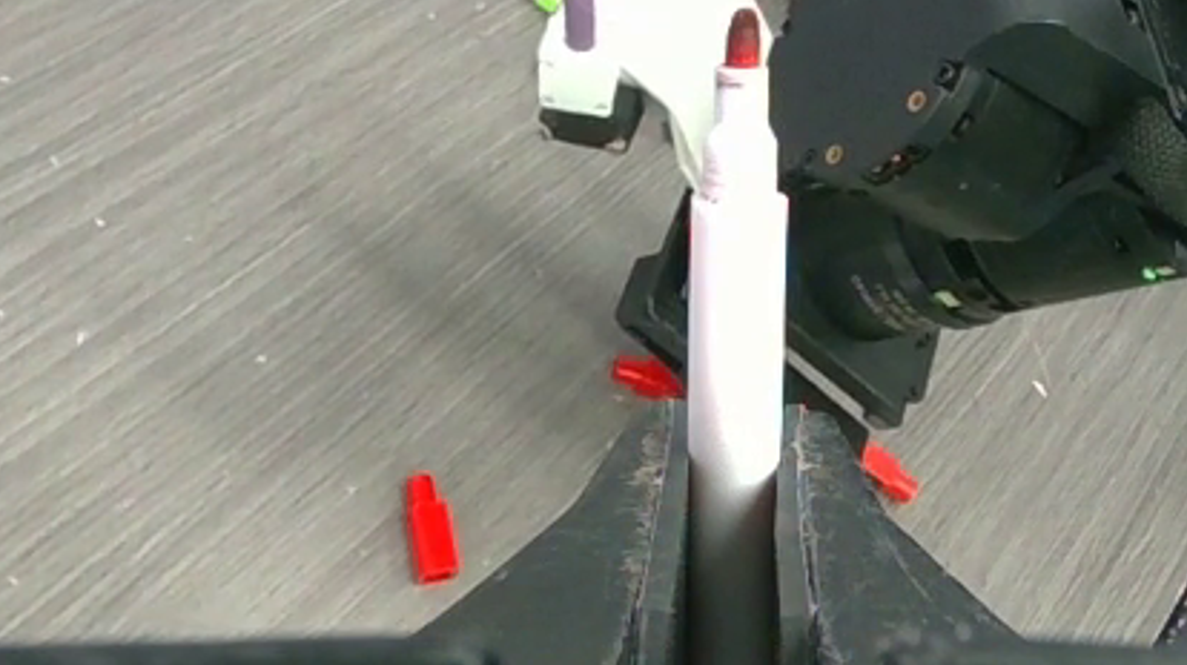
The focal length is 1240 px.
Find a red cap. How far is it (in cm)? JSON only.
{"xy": [422, 503], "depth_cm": 39.1}
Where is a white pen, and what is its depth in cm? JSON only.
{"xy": [735, 207], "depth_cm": 11.4}
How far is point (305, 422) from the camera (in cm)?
40.1
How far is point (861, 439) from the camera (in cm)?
39.2
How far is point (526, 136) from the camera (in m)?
0.48
